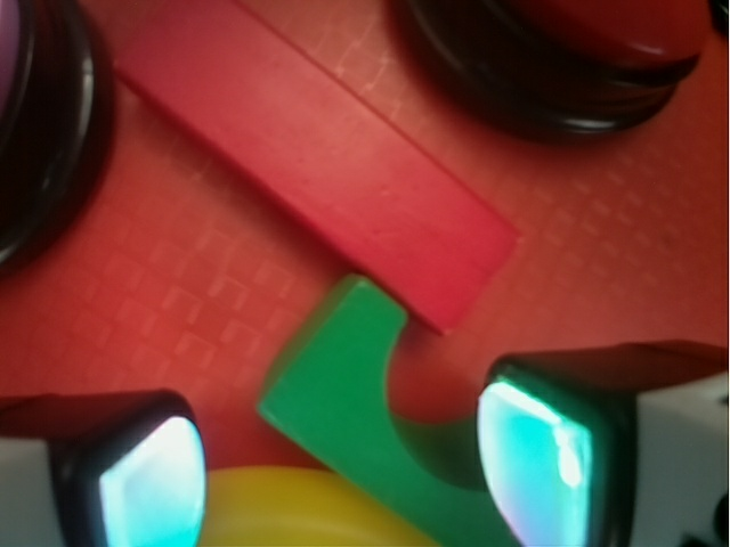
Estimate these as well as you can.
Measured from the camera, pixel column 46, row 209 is 7.6 cm away.
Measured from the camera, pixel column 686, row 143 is 10.2 cm away.
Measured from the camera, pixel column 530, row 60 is 7.6 cm away.
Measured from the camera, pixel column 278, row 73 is 7.5 cm away.
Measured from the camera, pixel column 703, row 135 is 10.3 cm away.
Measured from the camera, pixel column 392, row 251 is 7.6 cm away.
